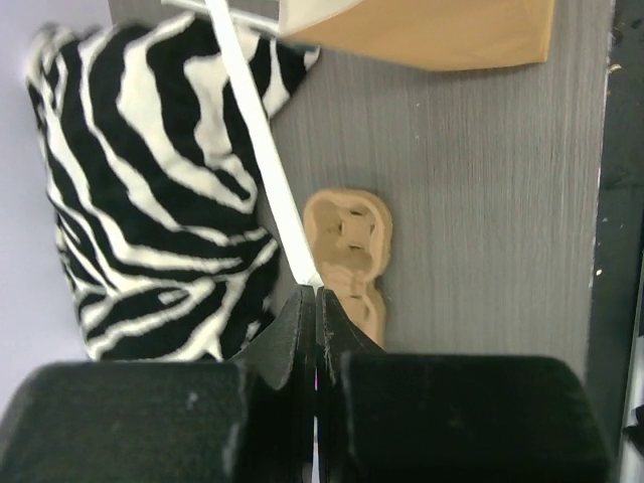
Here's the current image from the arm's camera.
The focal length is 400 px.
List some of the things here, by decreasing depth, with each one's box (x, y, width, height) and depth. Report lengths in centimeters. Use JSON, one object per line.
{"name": "tan plastic container", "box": [304, 189, 88, 158], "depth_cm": 49.7}
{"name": "zebra print cloth", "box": [27, 14, 291, 347], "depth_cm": 46.9}

